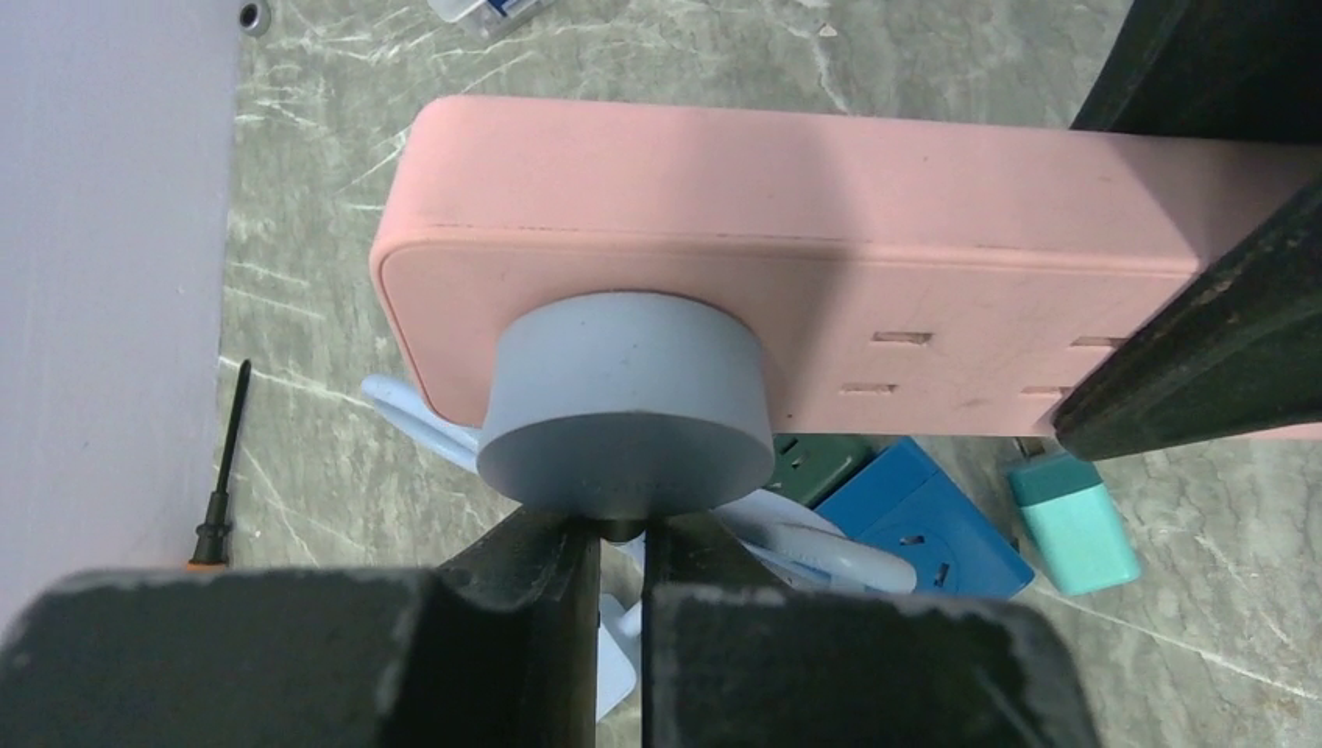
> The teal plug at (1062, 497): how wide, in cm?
2.7 cm or so.
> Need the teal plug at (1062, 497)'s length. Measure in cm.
It comes to about 4.5 cm.
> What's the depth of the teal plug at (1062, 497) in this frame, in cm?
The camera is 22.2 cm from the teal plug at (1062, 497).
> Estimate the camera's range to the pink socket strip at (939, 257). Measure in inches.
3.0 in or so.
